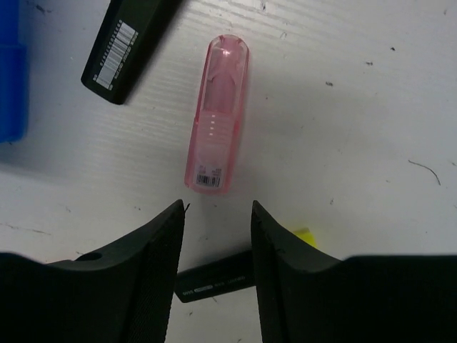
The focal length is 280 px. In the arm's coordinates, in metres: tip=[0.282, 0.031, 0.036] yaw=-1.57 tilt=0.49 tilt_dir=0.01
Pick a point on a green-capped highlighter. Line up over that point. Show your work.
Green-capped highlighter: at (129, 43)
Spot straight below the gripper: (218, 194)
Offset right in the picture ≈ -0.040 m
Offset up in the picture ≈ 0.080 m
Picture right, in the arm's axes = (cos(yaw), sin(yaw)) = (cos(-1.57), sin(-1.57)) = (0.001, -1.000)
Picture up, in the arm's axes = (-sin(yaw), cos(yaw)) = (1.000, 0.001)
Move = offset right × picture right + offset up × picture up = -0.040 × (0.001, -1.000) + 0.080 × (1.000, 0.001) = (0.080, 0.040) m
Target = tip + move = (0.282, 0.031) + (0.080, 0.040) = (0.362, 0.071) m
Distance to move = √(0.080² + 0.040²) = 0.089 m
Lined up to begin with (within 0.02 m)? 0.089 ≥ 0.02, so no
